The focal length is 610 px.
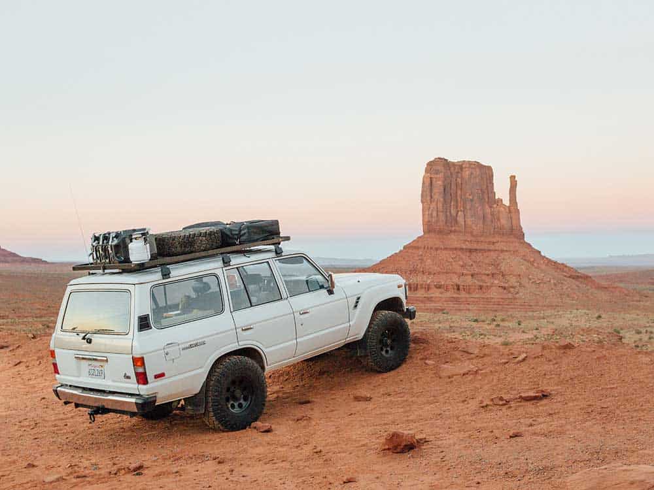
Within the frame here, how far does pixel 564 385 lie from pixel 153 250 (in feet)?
18.2

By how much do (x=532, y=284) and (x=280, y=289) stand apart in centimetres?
6398

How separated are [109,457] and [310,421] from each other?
7.63 ft

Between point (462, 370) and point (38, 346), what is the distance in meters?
9.70

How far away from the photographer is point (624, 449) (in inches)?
218

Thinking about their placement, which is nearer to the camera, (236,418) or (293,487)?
(293,487)

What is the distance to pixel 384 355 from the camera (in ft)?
30.2

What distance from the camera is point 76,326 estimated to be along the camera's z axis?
712 cm

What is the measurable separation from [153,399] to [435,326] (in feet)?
39.3

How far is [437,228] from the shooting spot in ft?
259

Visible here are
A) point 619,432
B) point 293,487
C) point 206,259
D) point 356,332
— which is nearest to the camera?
point 293,487

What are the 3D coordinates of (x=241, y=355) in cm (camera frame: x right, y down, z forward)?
(-105, 136, 746)

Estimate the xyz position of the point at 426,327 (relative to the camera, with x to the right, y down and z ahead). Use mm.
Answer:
(2817, 2352, 17250)

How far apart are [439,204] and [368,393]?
72490mm

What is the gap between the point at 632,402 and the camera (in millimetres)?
7215

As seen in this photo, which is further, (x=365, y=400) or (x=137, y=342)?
(x=365, y=400)

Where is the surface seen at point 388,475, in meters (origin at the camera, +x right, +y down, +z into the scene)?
(0.54, 2.00, 5.27)

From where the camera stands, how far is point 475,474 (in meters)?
5.12

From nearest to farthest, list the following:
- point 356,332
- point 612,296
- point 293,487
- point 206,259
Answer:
point 293,487 < point 206,259 < point 356,332 < point 612,296

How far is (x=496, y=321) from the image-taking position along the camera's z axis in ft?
75.3

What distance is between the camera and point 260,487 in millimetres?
5254

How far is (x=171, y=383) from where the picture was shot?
6.57 m
